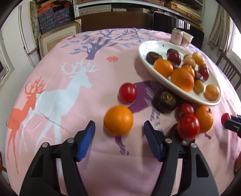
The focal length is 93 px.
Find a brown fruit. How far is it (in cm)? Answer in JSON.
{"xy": [165, 100], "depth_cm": 12.7}
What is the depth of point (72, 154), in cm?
5.7
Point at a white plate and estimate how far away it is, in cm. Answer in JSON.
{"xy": [150, 45], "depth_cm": 23.4}
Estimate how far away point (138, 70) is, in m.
0.193
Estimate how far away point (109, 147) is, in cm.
10.5
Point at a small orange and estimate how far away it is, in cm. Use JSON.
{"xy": [118, 120], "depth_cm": 9.7}
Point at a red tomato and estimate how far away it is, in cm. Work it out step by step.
Location: (127, 92)
Opposite edges: (127, 82), (127, 103)
Size in the image = 103 − 82 = 21 px
Actual size ≈ 3.1 cm
Distance = focal length × actual size / size in the image = 93 × 3.1 / 21 = 13.7 cm
